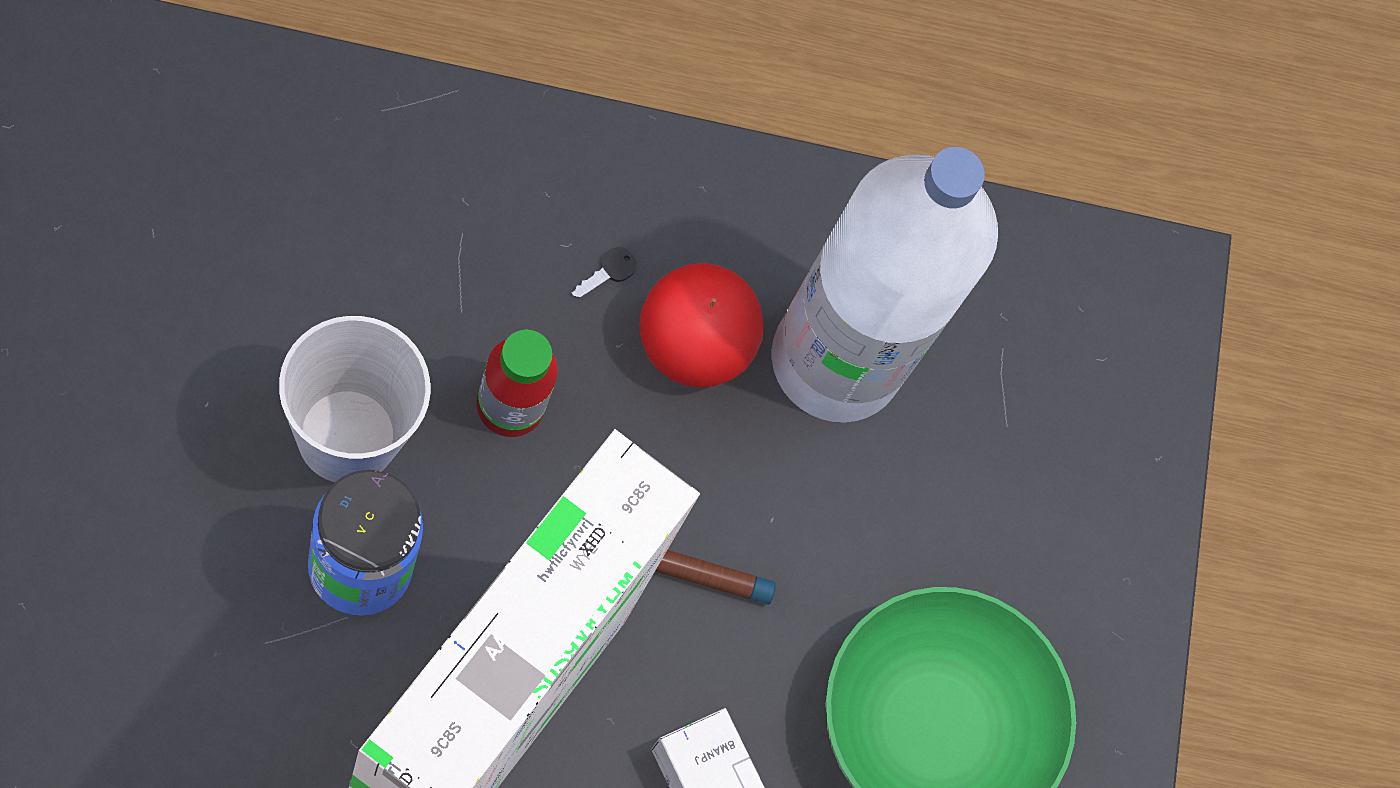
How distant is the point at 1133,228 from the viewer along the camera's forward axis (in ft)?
6.178

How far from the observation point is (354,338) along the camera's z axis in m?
1.689

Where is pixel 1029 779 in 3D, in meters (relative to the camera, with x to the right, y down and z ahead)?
(0.203, 0.238, 1.727)

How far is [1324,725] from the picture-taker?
8.530 feet

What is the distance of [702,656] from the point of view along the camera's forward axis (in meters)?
1.740

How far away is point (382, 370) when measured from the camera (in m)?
1.716

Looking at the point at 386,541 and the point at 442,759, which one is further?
the point at 386,541

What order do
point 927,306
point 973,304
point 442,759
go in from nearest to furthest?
point 442,759, point 927,306, point 973,304

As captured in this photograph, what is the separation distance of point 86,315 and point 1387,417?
1428 millimetres

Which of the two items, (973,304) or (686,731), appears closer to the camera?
(686,731)

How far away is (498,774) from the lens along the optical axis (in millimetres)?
1572

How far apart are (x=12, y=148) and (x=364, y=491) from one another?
353 millimetres

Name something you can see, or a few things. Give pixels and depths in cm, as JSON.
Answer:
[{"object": "jar", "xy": [364, 542], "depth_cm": 161.2}]

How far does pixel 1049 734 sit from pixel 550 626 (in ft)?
1.414

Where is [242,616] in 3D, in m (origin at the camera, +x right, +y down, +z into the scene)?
(-0.278, 0.135, 1.700)

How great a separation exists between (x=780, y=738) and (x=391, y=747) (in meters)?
0.392

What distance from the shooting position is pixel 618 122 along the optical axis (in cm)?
184.5

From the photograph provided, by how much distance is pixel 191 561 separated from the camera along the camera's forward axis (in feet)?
5.596
